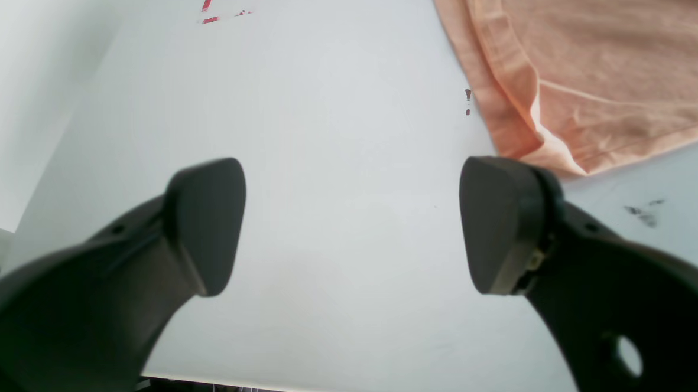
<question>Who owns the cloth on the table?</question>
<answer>The photo doesn't show who owns the cloth, so I can't tell.</answer>
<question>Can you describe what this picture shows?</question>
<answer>Two black gripper fingers are held open over a white surface with a few small marks on it, and a peach-orange cloth lies in the upper right corner.</answer>
<question>Farther one, the spot at (x=591, y=71) or the spot at (x=580, y=273)?</question>
<answer>The spot at (x=591, y=71).</answer>
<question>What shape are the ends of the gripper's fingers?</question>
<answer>Rounded, blunt pads</answer>
